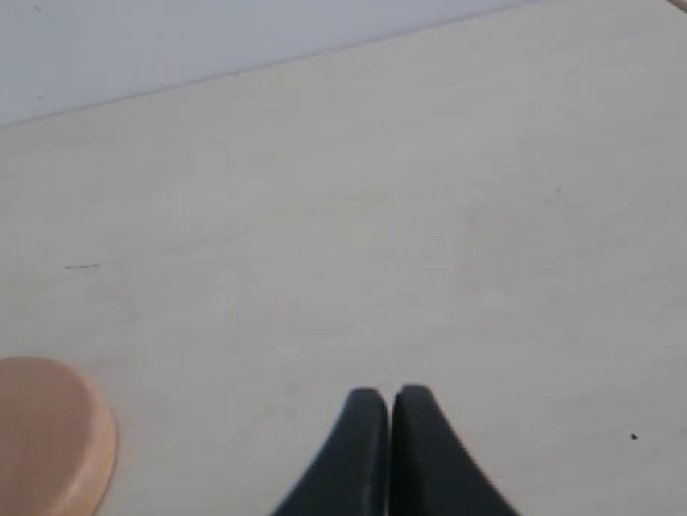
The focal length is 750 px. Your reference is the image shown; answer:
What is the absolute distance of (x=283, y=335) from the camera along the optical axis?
0.383m

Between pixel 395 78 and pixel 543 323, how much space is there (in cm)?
30.3

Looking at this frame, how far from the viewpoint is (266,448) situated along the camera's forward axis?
0.330 m

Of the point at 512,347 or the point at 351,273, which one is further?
the point at 351,273

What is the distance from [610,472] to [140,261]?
295mm

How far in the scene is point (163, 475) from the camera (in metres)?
0.330

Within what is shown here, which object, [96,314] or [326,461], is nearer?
[326,461]

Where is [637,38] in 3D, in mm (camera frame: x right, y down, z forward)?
(230, -171, 571)

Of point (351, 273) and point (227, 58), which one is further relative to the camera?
point (227, 58)

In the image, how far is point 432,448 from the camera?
3.78 inches

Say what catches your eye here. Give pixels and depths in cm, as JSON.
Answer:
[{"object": "holder", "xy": [3, 471], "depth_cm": 32.1}, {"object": "counter", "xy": [517, 212], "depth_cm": 42.6}]

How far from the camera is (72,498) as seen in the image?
0.312m

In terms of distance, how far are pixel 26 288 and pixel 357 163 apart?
0.217 metres

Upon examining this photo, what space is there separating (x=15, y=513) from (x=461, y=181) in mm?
293

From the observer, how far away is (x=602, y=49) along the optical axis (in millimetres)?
568

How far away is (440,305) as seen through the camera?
37.8 centimetres

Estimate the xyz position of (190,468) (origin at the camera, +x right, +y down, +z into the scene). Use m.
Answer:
(-0.065, 0.090, 0.330)

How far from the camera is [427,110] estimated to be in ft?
1.785
